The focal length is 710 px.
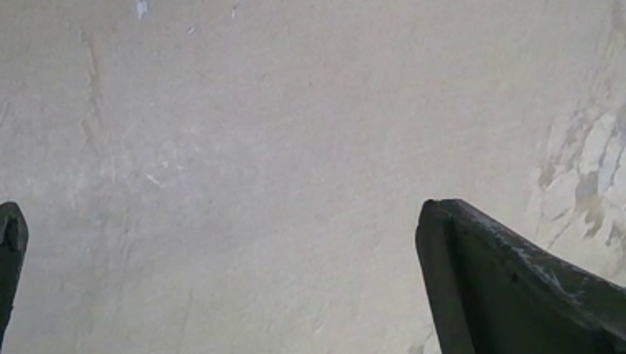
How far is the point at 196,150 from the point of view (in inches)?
11.25

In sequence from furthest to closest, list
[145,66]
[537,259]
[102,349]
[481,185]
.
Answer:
[481,185]
[102,349]
[145,66]
[537,259]

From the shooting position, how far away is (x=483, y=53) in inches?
14.70

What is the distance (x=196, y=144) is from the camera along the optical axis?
28.5cm

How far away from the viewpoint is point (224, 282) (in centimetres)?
31.1

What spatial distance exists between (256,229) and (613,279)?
1.007 feet

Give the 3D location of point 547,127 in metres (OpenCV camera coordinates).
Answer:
(0.137, -0.030, 0.421)

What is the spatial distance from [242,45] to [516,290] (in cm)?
19.5

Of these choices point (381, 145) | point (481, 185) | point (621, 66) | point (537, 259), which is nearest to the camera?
point (537, 259)

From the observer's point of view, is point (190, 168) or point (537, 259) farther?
point (190, 168)

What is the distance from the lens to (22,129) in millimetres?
242

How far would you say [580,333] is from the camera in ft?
0.30

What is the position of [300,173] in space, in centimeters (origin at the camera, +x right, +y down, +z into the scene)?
(-0.6, -0.2, 32.0)

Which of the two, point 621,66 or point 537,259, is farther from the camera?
point 621,66

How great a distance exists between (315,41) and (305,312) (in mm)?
128

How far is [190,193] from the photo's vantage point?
28.9 centimetres

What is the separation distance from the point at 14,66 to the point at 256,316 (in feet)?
0.51

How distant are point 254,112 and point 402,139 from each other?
8.9 cm

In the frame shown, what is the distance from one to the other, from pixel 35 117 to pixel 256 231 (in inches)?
4.35

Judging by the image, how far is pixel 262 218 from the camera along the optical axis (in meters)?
0.32

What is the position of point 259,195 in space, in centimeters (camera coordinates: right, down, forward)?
(-2.4, 0.7, 31.0)

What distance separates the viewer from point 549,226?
44.7 cm
